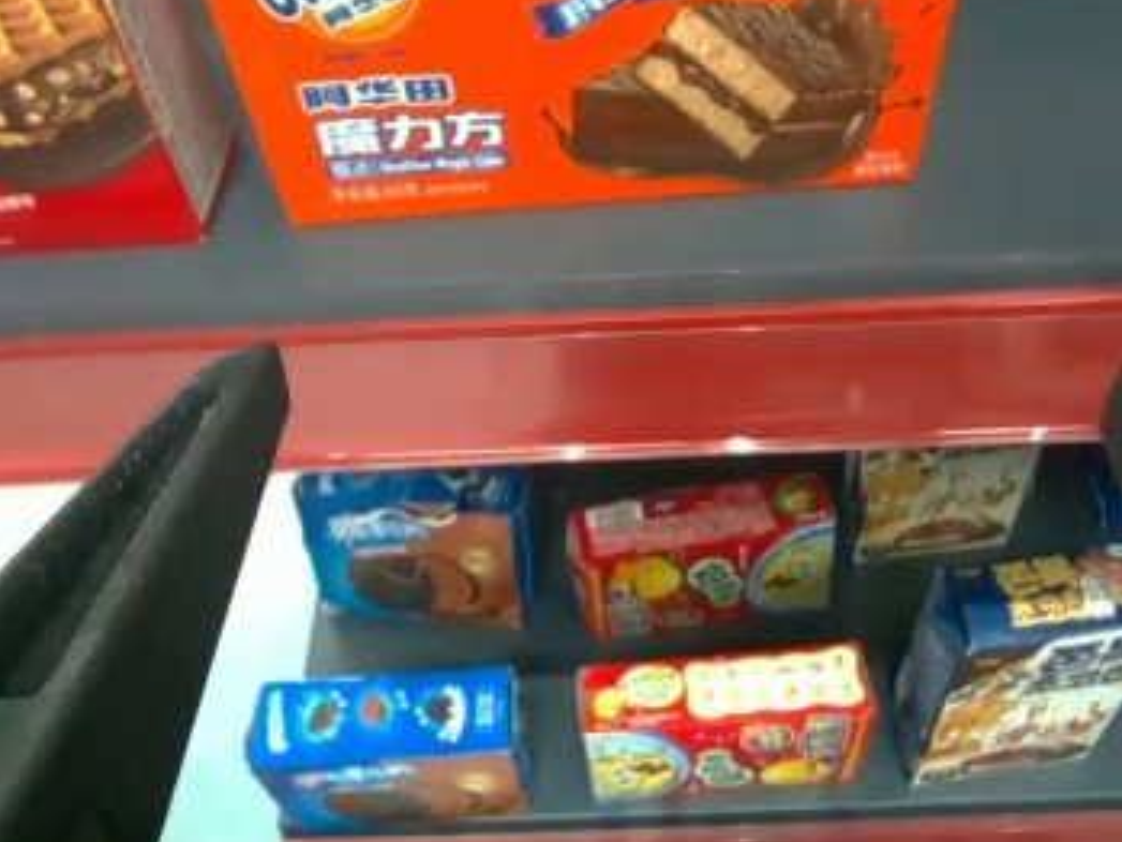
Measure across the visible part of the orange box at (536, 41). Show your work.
Real span ≈ 16.3 cm
Edge pixels: (226, 41), (943, 41)
Apparent span = 943 - 226 = 717 px
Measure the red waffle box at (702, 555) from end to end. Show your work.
Real span ≈ 14.3 cm
Edge pixels: (572, 572), (834, 539)
Apparent span = sqrt((834 - 572)^2 + (572 - 539)^2) = 264 px
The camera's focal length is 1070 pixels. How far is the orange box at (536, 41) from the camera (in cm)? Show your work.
Distance from the camera = focal length * real span / apparent span = 1070 * 16.3 / 717 = 24.3 cm
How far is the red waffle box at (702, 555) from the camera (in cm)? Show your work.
Distance from the camera = focal length * real span / apparent span = 1070 * 14.3 / 264 = 58.0 cm
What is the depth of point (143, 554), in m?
0.09
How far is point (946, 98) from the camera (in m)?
0.30
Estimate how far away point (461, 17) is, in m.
0.23
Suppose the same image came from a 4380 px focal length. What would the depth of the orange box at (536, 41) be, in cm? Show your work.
Distance from the camera = focal length * real span / apparent span = 4380 * 16.3 / 717 = 99.6 cm
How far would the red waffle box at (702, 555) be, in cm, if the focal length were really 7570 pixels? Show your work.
Distance from the camera = focal length * real span / apparent span = 7570 * 14.3 / 264 = 410.0 cm
